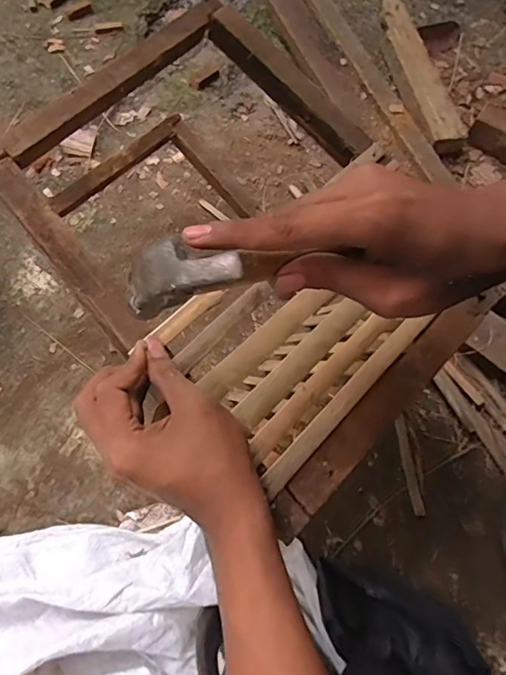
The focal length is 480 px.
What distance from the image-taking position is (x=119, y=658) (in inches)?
21.55

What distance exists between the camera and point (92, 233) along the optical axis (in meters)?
0.731

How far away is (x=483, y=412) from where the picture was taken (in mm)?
708

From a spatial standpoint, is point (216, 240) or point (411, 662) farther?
point (411, 662)

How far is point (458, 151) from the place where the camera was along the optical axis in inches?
32.78

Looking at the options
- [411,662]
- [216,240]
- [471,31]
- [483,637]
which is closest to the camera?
[216,240]

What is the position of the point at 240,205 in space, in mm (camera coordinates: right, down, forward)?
(-19, -184, 646)

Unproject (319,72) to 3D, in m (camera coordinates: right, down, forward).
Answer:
(0.116, -0.465, 0.804)

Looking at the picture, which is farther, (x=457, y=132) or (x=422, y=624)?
(x=457, y=132)

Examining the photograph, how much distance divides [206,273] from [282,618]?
0.665 ft

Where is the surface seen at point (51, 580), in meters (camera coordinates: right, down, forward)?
(-0.219, 0.257, 0.536)

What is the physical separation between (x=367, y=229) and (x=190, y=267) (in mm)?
85

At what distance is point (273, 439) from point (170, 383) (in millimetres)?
91

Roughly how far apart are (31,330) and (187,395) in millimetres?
451

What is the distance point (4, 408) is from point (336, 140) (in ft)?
1.771

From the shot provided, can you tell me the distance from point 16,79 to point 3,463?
0.675 meters

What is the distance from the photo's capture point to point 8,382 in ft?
2.136

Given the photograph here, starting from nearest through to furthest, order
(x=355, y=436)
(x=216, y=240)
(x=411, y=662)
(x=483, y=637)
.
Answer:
(x=216, y=240) → (x=355, y=436) → (x=411, y=662) → (x=483, y=637)

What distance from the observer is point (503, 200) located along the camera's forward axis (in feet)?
0.845

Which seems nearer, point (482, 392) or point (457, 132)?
point (482, 392)

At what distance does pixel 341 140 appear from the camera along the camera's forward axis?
1.361 ft

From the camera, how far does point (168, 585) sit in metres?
0.536

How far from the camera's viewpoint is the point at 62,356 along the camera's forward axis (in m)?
0.665
